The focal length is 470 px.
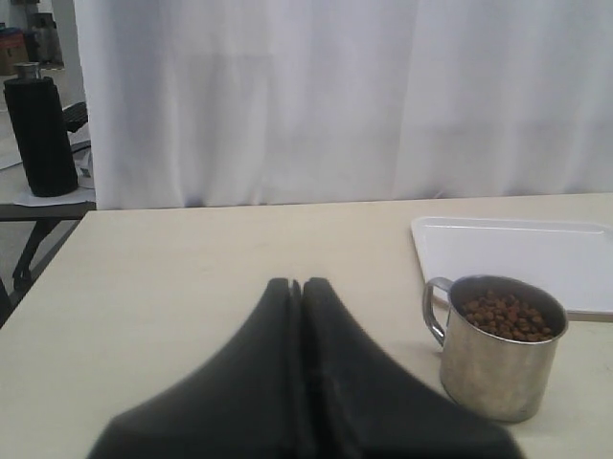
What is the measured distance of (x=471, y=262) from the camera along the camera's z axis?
1.815ft

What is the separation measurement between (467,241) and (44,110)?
0.628 metres

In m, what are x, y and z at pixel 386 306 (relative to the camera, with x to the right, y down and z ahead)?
(0.083, 0.100, 0.478)

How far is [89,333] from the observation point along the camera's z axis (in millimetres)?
441

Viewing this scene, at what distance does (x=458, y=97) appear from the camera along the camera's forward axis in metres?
0.664

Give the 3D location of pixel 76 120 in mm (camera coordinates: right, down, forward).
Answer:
(-497, -190, 1034)

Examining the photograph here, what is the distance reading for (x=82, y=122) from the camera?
1036 mm

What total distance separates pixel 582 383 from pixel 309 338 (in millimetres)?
388

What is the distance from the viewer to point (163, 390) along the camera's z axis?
378mm

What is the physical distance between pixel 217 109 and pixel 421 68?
0.280 metres

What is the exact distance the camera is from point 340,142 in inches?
26.49

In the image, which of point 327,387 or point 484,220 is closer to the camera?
point 327,387

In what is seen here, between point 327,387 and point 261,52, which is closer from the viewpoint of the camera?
point 327,387

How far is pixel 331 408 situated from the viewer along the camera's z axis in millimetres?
62

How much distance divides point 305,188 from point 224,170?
121 mm

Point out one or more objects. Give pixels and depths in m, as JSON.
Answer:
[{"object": "tall black cylinder", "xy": [39, 133], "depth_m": 0.708}, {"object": "darker side table", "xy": [27, 211], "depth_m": 0.715}]

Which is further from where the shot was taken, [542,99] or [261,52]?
[542,99]

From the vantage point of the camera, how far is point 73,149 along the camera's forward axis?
0.840 metres
